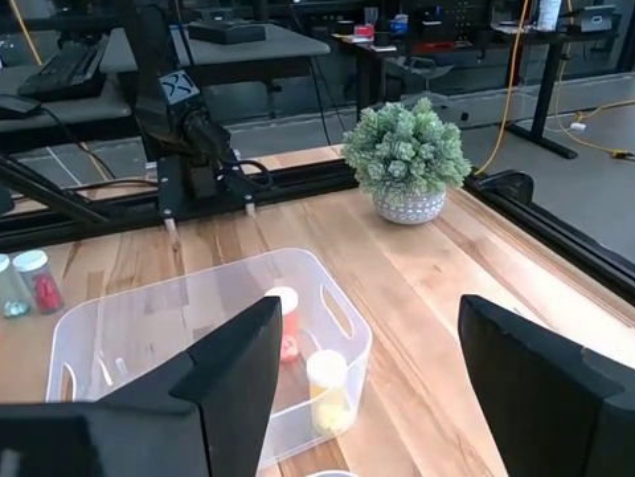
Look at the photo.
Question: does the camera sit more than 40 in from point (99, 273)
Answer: No.

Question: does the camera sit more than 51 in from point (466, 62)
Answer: Yes.

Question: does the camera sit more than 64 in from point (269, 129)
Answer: Yes.

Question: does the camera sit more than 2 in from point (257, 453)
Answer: Yes.

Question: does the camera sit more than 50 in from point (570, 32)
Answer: Yes.

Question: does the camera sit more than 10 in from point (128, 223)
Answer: Yes.

